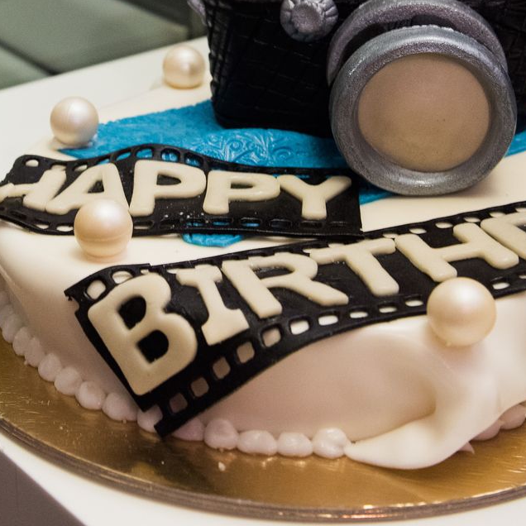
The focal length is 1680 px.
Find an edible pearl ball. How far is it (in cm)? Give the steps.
Location: (461, 312)
Edges: (432, 293), (491, 329)
Apparent size = sqrt((491 - 432)^2 + (329 - 293)^2) = 69 px
True size: about 2.5 cm
Distance = focal length * true size / apparent size = 1680 * 2.5 / 69 = 60.9 cm
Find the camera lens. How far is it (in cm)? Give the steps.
Location: (424, 112)
Edges: (358, 105), (489, 120)
Apparent size = sqrt((489 - 358)^2 + (120 - 105)^2) = 132 px
True size: about 5.4 cm
Distance = focal length * true size / apparent size = 1680 * 5.4 / 132 = 68.7 cm
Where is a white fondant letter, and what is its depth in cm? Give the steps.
Location: (282, 281)
Edges: (222, 271), (346, 294)
Apparent size = sqrt((346 - 222)^2 + (294 - 271)^2) = 126 px
True size: about 4.7 cm
Distance = focal length * true size / apparent size = 1680 * 4.7 / 126 = 62.7 cm
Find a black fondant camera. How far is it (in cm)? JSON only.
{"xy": [379, 26], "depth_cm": 69.1}
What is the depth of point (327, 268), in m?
0.64
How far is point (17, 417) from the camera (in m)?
0.64
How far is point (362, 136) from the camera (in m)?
0.69
